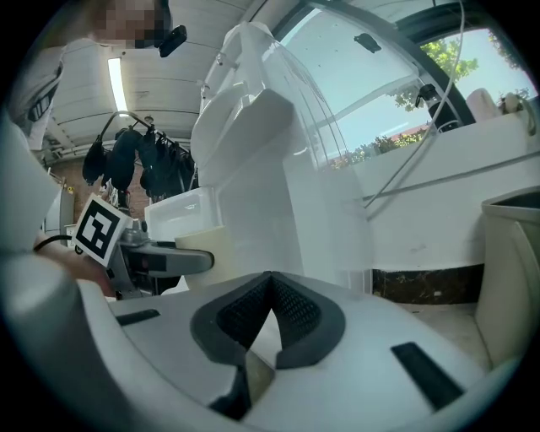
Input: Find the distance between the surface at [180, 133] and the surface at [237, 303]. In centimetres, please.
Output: 430.0 centimetres
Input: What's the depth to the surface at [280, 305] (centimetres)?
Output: 9.0 centimetres
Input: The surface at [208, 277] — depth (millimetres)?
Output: 146 millimetres
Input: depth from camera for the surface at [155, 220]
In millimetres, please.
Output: 351 millimetres
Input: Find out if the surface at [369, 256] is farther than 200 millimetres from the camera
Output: yep
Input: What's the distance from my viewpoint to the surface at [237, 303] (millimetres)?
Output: 67 millimetres
